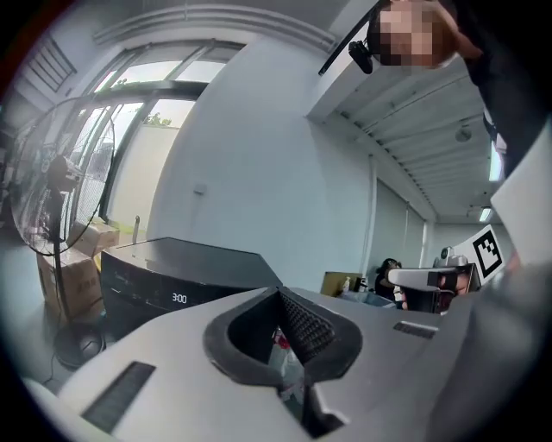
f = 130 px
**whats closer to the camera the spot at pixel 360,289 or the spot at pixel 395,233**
Going with the spot at pixel 360,289.

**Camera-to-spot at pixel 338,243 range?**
Roughly 4.4 feet from the viewpoint.

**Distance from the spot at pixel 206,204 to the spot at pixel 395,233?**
Looks like 10.6 feet.

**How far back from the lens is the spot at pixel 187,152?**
I'd say 2.9 feet.

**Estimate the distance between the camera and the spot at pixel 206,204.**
3.1 feet from the camera.

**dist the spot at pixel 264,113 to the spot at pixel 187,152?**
That's roughly 2.8 feet.

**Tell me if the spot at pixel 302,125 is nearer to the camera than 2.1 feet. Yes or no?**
no

